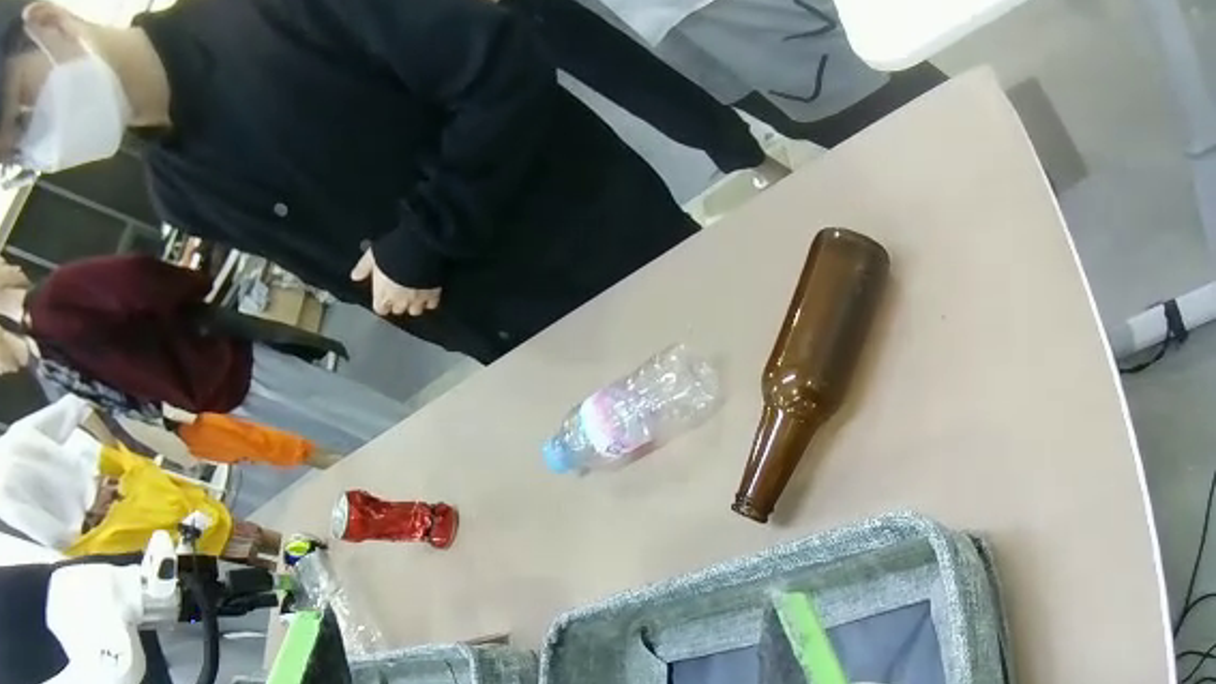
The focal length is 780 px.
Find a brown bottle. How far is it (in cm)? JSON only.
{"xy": [822, 335], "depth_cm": 47.0}
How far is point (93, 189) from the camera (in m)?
5.600
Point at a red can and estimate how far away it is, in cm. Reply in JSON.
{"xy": [365, 517], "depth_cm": 77.2}
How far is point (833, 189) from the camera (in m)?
0.546
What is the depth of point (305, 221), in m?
0.778
